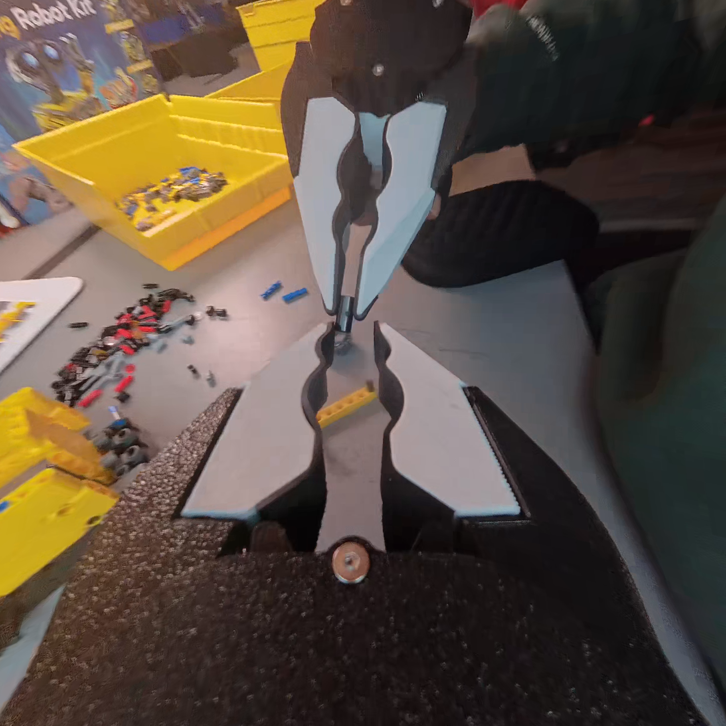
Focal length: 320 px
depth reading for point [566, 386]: 21.2 cm.
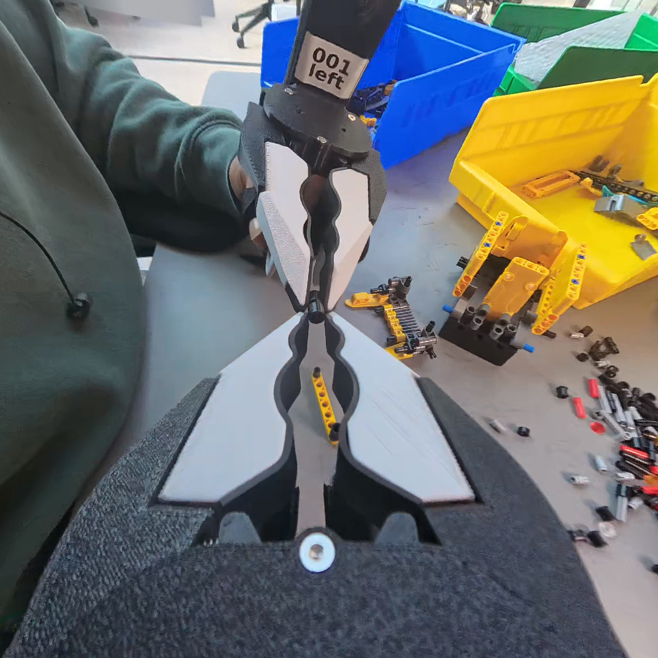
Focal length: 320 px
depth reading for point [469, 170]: 35.1 cm.
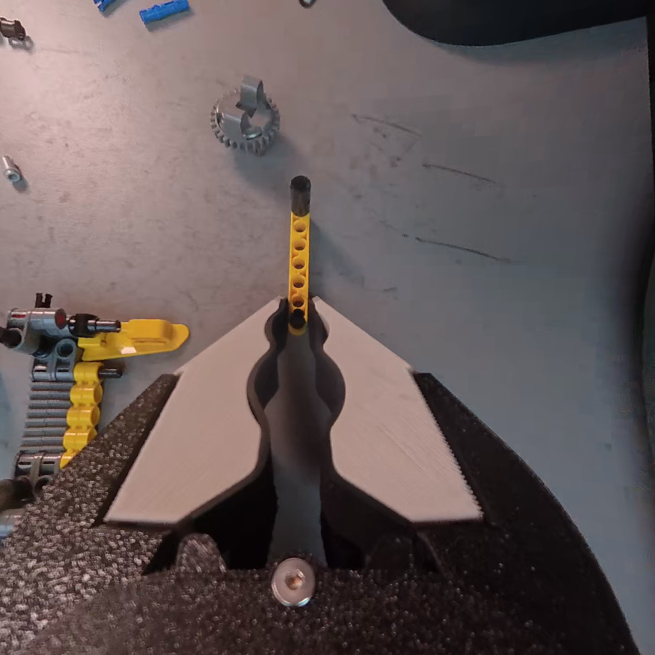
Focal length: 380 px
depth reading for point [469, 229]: 17.2 cm.
